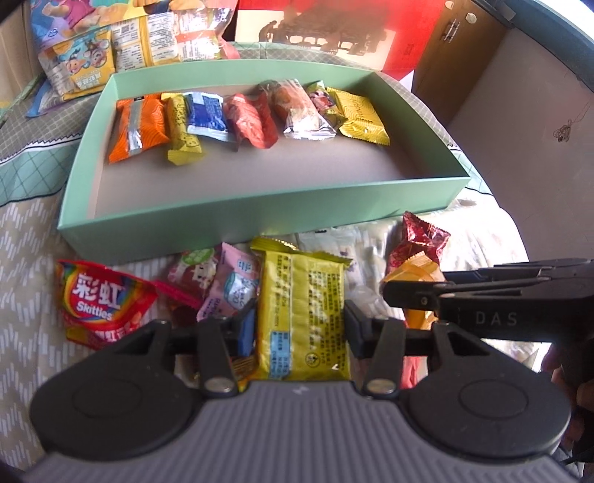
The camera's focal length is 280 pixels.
**How far away from the viewer does the pink pack located at (x=232, y=282) sit? A rough figure will do.**
Close to 7 in.

**Locate a green box and estimate the distance from the camera (inches).**
(x=260, y=219), 8 in

**camera to the yellow pack located at (x=304, y=297) distance pls
A rough figure will do.**
Close to 6 in.

**What's the range from the camera to pixel (x=283, y=156)? A rough figure will do.**
Around 11 in.

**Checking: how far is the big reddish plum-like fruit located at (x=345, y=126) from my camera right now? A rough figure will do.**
This photo doesn't show any big reddish plum-like fruit.

